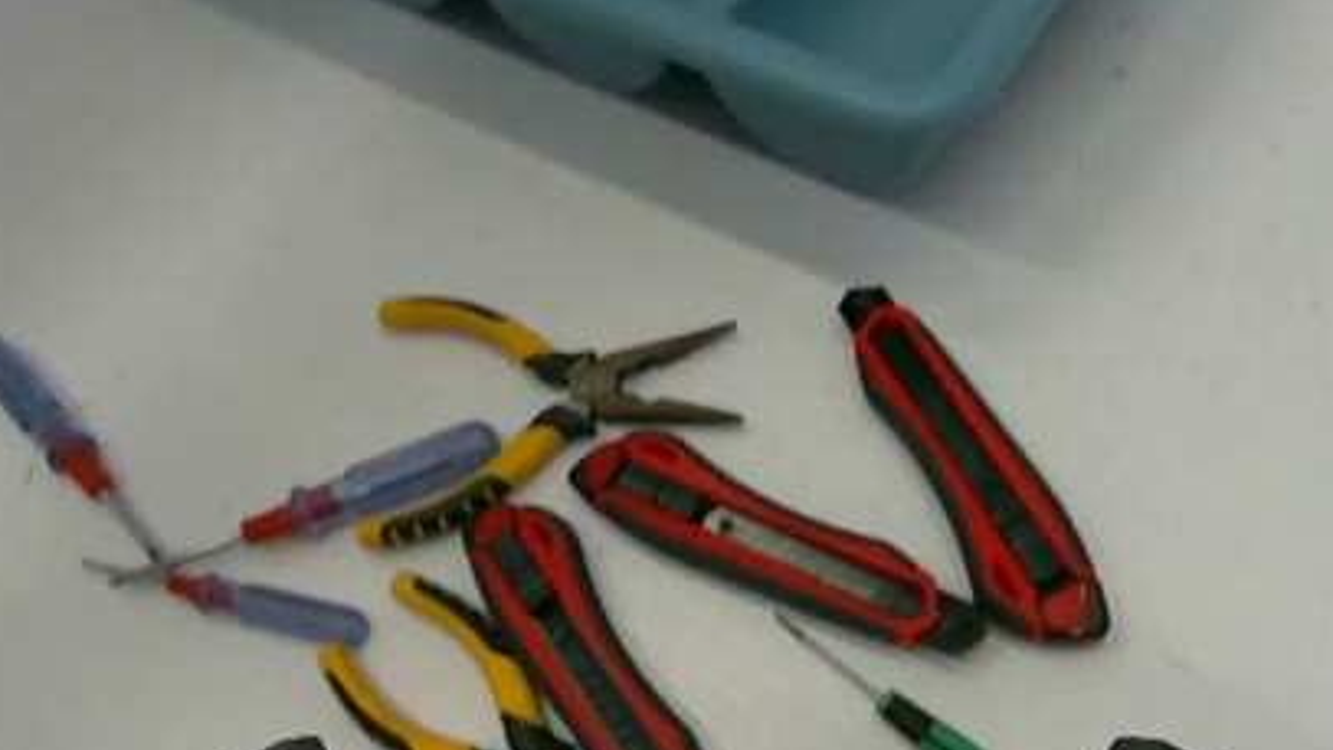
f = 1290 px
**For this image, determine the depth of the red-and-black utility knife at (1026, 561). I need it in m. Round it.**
0.42m.

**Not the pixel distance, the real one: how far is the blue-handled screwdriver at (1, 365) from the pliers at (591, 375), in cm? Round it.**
26cm.

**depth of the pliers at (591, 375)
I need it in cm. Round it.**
49cm.

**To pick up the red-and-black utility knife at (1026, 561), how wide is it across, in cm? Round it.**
3cm.

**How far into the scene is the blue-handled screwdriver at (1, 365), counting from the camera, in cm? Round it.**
54cm.

